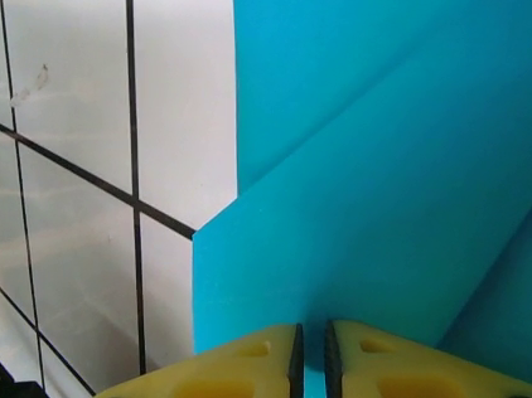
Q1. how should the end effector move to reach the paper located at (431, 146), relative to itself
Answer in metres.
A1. right: 0.016 metres / up: 0.043 metres / back: 0.005 metres

